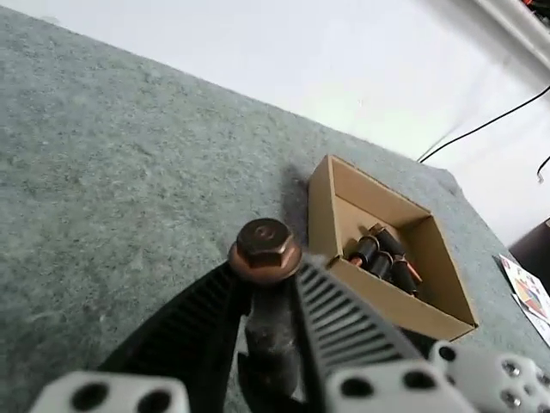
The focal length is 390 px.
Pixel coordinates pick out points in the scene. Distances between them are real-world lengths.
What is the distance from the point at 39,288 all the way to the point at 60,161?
0.317ft

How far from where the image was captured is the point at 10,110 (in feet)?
0.852

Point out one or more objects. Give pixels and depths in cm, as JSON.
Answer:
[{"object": "bolt", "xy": [265, 249], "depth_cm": 11.0}]

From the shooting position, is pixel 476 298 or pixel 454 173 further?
pixel 454 173

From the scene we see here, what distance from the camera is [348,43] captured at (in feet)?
1.570

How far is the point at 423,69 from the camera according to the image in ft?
1.791

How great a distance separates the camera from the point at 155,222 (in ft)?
0.858

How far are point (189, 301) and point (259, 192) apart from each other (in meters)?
0.257

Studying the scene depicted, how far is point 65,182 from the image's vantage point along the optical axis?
24.4 centimetres

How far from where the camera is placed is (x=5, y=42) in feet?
1.006

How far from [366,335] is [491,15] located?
1.880ft

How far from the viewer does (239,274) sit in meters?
0.115

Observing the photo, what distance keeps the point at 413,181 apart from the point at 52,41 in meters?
0.504

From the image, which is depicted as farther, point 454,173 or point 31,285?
point 454,173

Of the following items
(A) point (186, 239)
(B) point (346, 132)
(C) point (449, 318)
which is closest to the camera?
(A) point (186, 239)

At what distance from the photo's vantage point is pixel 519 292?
510 mm

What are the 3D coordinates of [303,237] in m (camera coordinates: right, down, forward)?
(0.025, 0.026, 0.343)

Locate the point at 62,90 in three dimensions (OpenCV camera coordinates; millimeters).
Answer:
(-166, -91, 303)
